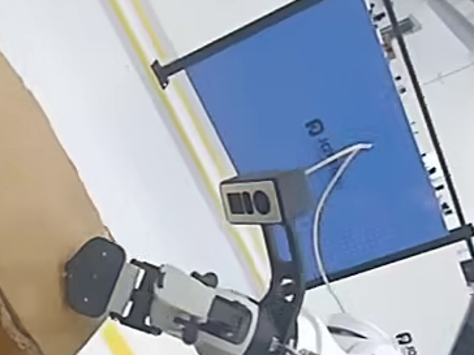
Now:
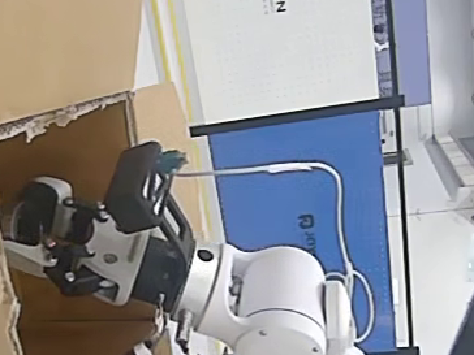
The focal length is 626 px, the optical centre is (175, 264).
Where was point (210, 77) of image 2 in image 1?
[169, 7]
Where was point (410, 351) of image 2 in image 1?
[463, 231]
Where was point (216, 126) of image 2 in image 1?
[191, 57]
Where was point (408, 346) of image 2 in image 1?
[459, 226]
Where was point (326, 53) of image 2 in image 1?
out of view
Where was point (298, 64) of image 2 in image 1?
out of view
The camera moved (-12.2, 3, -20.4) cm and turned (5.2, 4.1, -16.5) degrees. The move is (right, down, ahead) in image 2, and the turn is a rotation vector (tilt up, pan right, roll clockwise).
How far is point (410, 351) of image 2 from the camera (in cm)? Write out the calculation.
Match in image 1: (463, 231)
Lens distortion: small
Corrected for the turn = (463, 231) rotated by (-5.2, -4.1, 16.5) degrees = (402, 362)
Shift in y = 362 - 351 = 11 px
Pixels from centre = 362 - 264 = 98 px
Depth = (focal length * move down - pixels from centre * move ahead) / shift = (626 * 3 - 98 * (-20.4)) / 11 = (1878 - (-1999.2)) / 11 = 3877.2 / 11 = 352.5 cm
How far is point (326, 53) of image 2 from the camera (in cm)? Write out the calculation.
Match in image 1: out of view, so can't triangulate
Depth ~ 305.6 cm
